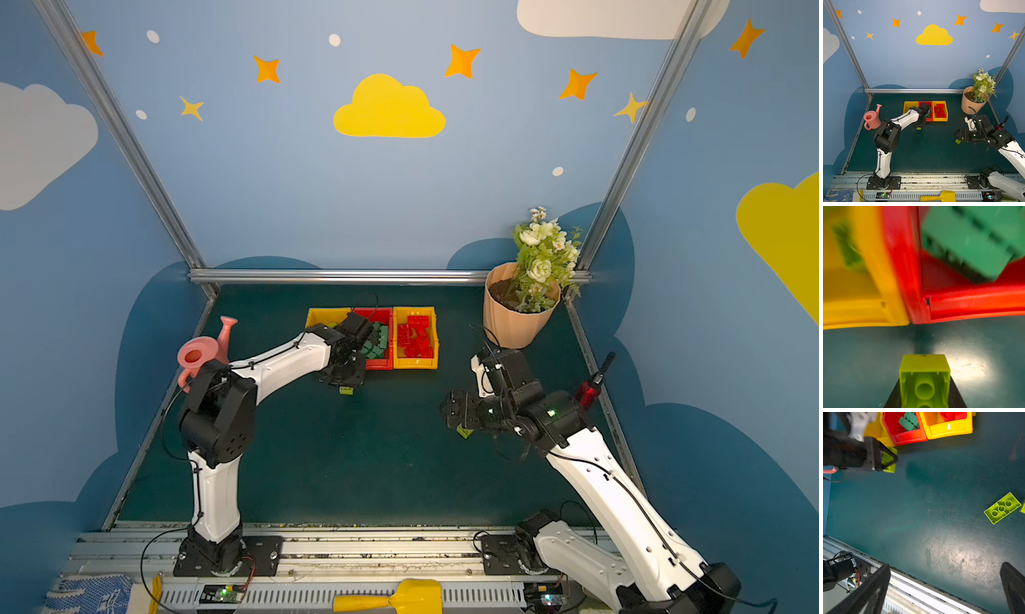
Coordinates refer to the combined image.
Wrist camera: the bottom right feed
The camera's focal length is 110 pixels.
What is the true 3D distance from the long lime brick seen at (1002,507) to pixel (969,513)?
74 mm

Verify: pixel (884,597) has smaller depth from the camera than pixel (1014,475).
yes

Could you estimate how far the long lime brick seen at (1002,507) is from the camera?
219 mm

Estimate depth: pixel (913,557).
359 mm

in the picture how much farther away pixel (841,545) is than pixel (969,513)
287 mm

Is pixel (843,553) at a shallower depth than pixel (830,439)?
no

